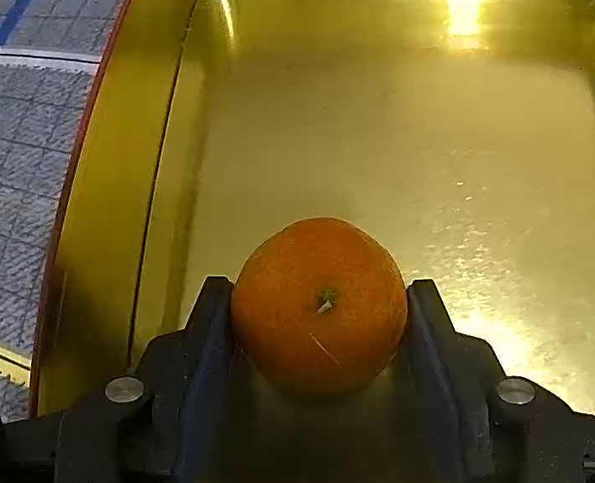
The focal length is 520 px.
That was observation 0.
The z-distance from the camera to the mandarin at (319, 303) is ten centimetres.
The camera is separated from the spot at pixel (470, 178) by fifteen centimetres.
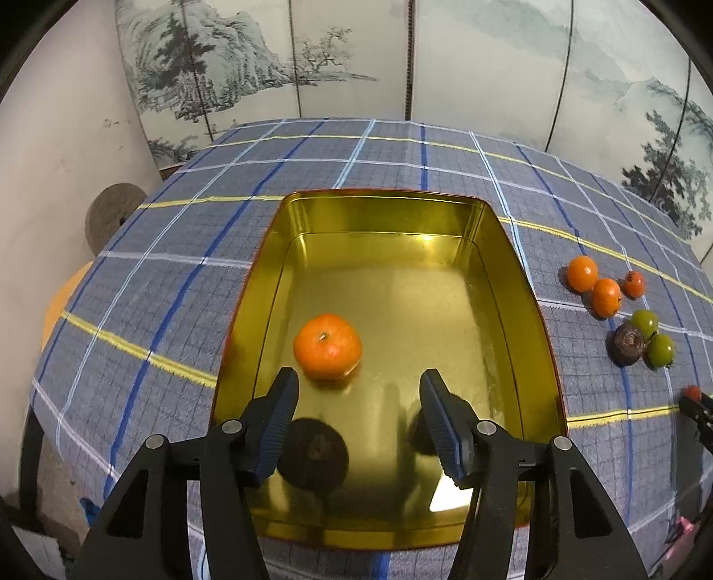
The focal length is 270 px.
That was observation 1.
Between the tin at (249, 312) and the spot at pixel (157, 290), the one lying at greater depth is the spot at pixel (157, 290).
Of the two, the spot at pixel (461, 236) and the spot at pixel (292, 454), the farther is the spot at pixel (461, 236).
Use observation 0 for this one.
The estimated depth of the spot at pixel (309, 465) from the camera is thirteen centimetres.
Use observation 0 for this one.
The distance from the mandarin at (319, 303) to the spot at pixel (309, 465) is five centimetres.
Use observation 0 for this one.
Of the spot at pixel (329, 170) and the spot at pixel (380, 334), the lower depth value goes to the spot at pixel (380, 334).
